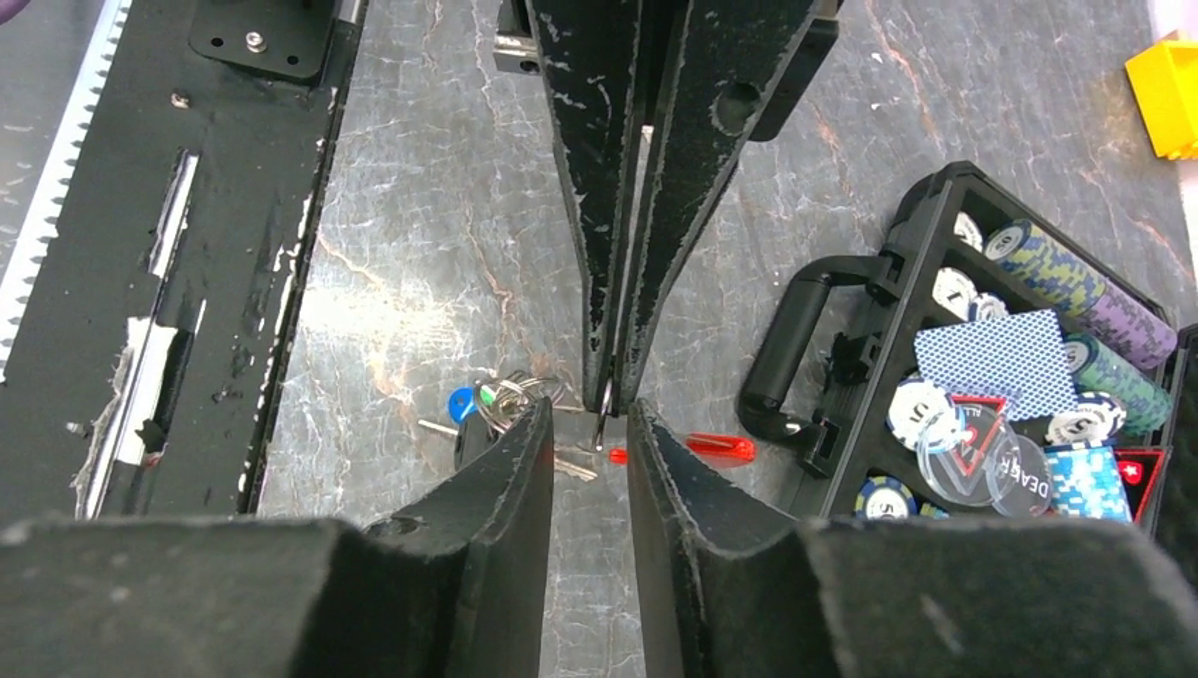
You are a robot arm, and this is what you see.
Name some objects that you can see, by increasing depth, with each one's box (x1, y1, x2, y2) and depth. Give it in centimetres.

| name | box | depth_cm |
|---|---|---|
| poker chip | [855, 476, 917, 520] | 33.4 |
| poker chip | [887, 377, 961, 451] | 35.4 |
| poker chip | [1064, 333, 1173, 435] | 37.3 |
| poker chip | [1045, 391, 1127, 445] | 37.4 |
| poker chip | [983, 219, 1108, 318] | 38.8 |
| poker chip | [932, 267, 978, 321] | 39.5 |
| poker chip | [968, 292, 1010, 322] | 39.6 |
| poker chip | [954, 212, 983, 251] | 42.0 |

